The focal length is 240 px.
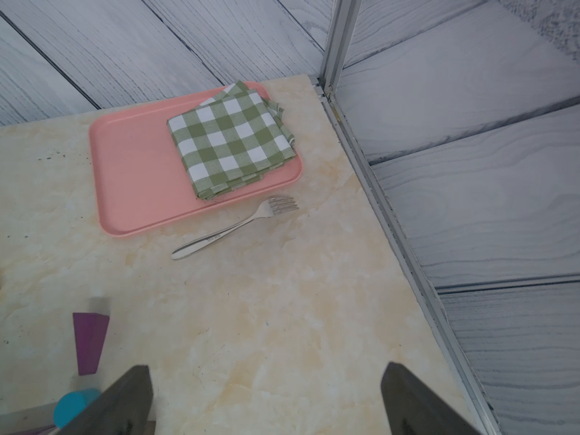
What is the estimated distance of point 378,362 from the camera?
11.66 inches

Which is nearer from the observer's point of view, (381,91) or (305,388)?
(305,388)

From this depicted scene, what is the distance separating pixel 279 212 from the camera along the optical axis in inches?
14.12

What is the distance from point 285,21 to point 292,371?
1.621 ft

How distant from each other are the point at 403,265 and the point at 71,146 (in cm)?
54.7

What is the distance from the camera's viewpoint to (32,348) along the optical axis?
0.819ft

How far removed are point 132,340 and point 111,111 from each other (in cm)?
36.0

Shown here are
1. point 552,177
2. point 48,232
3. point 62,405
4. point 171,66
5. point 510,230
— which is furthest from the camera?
point 171,66

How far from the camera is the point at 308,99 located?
471 mm

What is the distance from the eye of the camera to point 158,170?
1.196 ft

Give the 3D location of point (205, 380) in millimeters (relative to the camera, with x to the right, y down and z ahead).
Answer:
(-97, 174, 261)

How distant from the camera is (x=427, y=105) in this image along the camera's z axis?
0.353 meters

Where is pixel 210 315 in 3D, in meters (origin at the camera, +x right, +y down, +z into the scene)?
(-0.100, 0.115, 0.291)

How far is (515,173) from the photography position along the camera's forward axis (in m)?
0.277

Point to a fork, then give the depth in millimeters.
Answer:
(235, 226), 342 millimeters

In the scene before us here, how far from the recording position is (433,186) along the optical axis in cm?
36.3

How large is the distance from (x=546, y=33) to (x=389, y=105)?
0.588 ft

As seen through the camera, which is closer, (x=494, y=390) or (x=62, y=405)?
(x=62, y=405)
